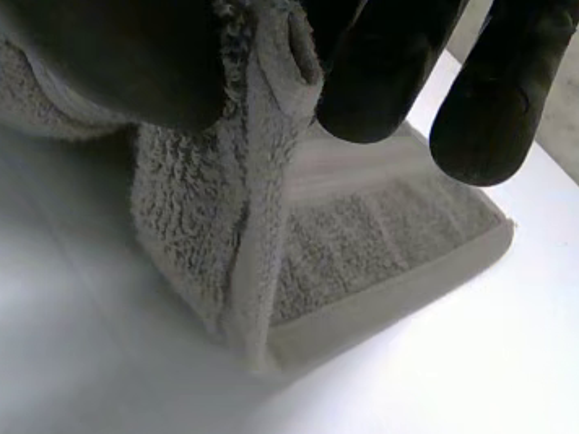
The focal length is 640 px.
Q: In this picture, how far from the camera is the spot at <191, 408> (millimetres)? Use a full sentence.
A: The distance between the lens and the spot at <191, 408> is 201 mm.
Q: How far back from the lens is the spot at <454, 270> (millimetres)? Use a full sentence.
A: The range from the camera to the spot at <454, 270> is 345 mm.
Q: How far does the spot at <47, 412> lie from the point of view of this shot (millimetres)? Use a full sentence.
A: Seen from the camera, the spot at <47, 412> lies at a depth of 173 mm.
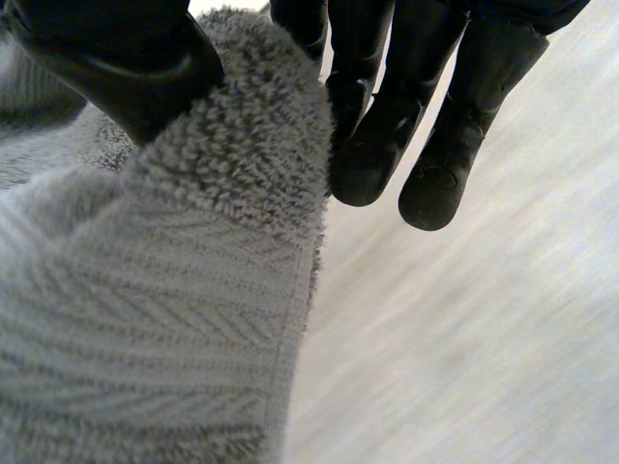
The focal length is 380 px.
Q: In this picture, how far from the camera is the spot at <604, 250> (millimetres)? Use a full sentence.
A: The distance between the lens and the spot at <604, 250> is 481 mm.
Q: How far back from the lens is the spot at <404, 442> (millimetres)? Use a full sentence.
A: The range from the camera to the spot at <404, 442> is 475 mm.
Q: How far does the spot at <346, 247> lie from the point of view of this shot (millimetres)? Use a full sentence.
A: Seen from the camera, the spot at <346, 247> lies at a depth of 597 mm.
